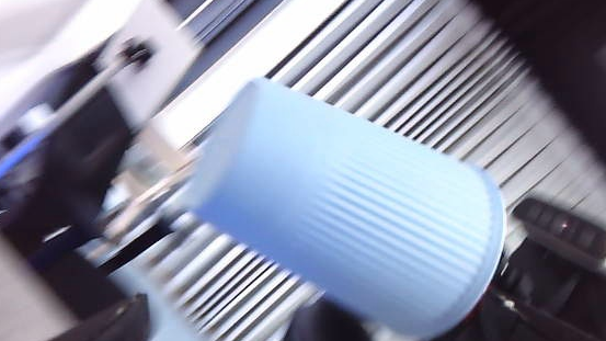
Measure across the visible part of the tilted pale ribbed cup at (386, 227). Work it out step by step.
Real size ≈ 13.0 cm
Opposite edges: (202, 145), (492, 275)
Size in pixels = √((492 - 202)² + (275 - 145)²) = 318 px
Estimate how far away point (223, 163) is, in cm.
19.0
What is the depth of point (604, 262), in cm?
31.3
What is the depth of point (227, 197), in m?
0.19
